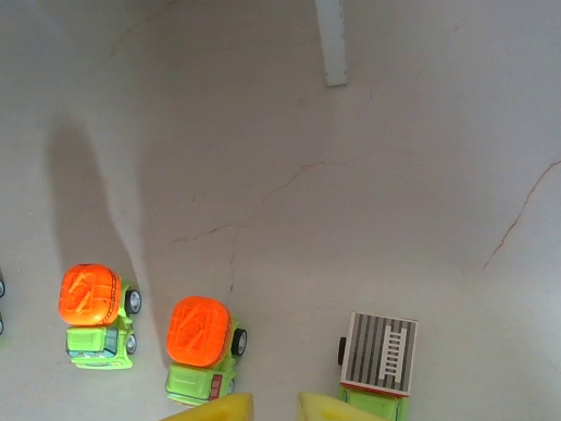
To line the gripper up with the white shelf leg at <335, 51>, it needs to move 0.03 m to the right.
For pointing at the white shelf leg at <335, 51>, the required shift in the wrist image is up.
Compared with the fingertips, the orange-topped car at <204, 343> sits off to the side by 0.03 m to the left.
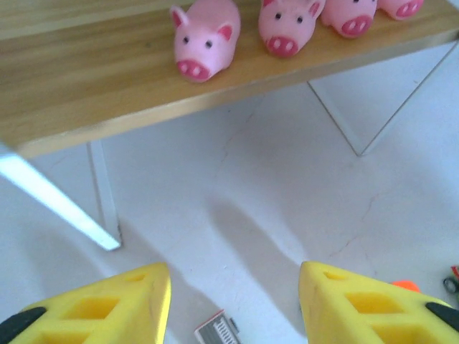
To line the gripper up with the white shelf leg at <16, 170>, it needs to move 0.10 m to the left.
For pointing at the white shelf leg at <16, 170>, the required shift in the wrist image is up.
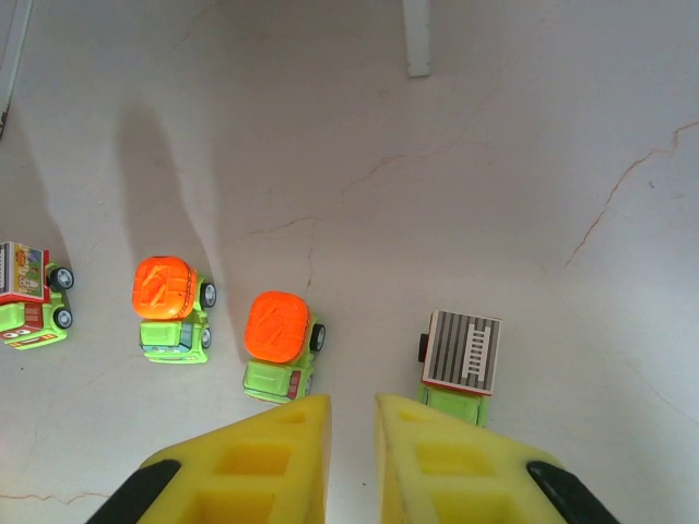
To line the gripper up with the orange-topped car at <285, 333>, it needs to move 0.03 m to the left.
